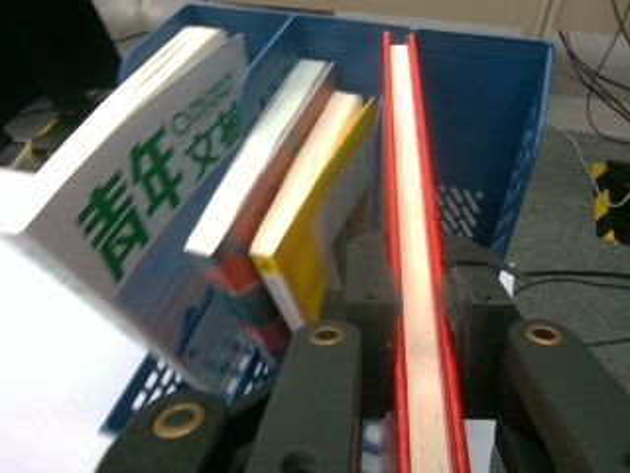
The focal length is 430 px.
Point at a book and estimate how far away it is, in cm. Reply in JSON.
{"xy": [315, 217], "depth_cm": 27.1}
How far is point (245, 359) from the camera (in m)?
0.427
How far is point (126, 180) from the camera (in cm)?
24.9
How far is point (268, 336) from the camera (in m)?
0.295
